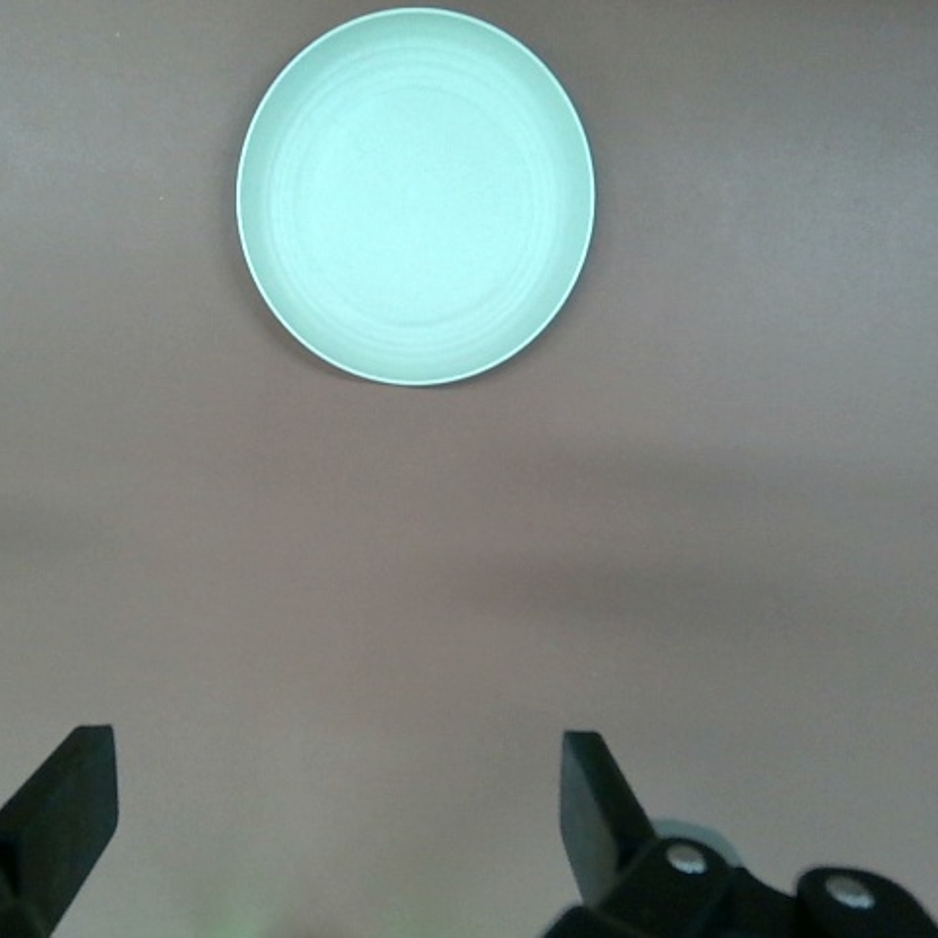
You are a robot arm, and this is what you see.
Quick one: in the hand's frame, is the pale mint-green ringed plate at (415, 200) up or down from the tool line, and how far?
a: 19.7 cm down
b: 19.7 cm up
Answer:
b
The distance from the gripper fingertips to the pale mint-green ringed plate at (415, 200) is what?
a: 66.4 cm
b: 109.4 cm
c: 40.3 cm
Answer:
c
